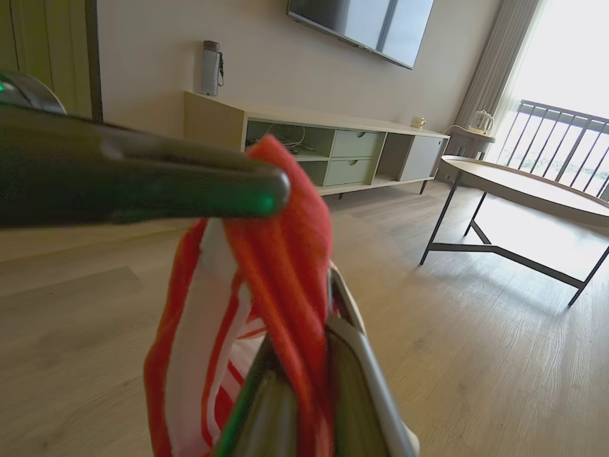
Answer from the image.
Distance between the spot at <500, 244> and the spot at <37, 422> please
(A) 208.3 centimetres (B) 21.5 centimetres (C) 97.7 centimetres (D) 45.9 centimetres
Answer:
A
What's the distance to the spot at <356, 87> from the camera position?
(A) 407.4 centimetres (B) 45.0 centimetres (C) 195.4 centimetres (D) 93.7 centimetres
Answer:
C
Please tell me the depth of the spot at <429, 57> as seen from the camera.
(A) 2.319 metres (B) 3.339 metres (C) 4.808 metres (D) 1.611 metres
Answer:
A
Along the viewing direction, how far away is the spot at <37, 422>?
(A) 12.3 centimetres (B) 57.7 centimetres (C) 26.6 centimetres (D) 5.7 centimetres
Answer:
B
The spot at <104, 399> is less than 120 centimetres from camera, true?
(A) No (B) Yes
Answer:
B
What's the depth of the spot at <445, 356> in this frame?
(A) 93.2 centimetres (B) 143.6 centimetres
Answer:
A
